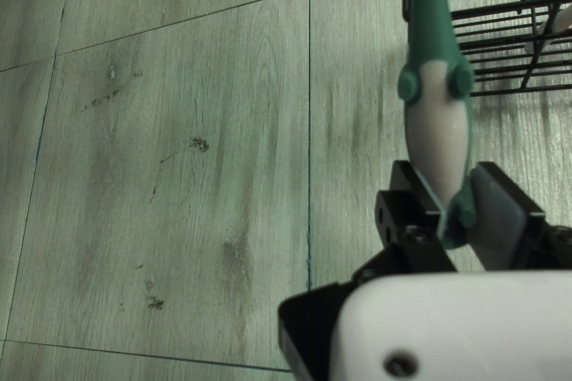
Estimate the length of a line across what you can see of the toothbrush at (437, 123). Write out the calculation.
Physical size ≈ 2.2 cm
Endpoints: (405, 124), (472, 123)
Size in the image = sqrt((472 - 405)^2 + (124 - 123)^2) = 67 px
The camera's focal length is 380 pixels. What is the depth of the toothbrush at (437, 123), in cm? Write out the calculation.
Distance from the camera = focal length * physical size / size in the image = 380 * 2.2 / 67 = 12.5 cm
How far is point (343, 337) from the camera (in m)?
0.073
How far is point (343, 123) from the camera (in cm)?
28.7
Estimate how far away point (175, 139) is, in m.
0.343
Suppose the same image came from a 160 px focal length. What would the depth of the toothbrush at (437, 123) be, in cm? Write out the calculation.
Distance from the camera = focal length * physical size / size in the image = 160 * 2.2 / 67 = 5.3 cm
